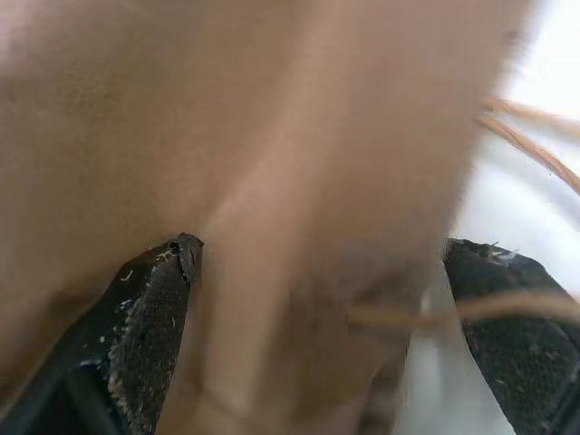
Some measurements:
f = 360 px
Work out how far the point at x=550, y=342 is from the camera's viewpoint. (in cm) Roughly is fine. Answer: Roughly 6 centimeters.
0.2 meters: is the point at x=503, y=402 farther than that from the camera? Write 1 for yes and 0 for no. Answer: 0
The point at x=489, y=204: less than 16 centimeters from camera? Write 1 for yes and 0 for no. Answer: 1
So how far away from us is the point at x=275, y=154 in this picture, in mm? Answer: It's about 99 millimeters away.
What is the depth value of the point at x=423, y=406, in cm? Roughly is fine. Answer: That's 10 centimeters.
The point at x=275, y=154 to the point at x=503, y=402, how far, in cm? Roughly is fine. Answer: 8 centimeters
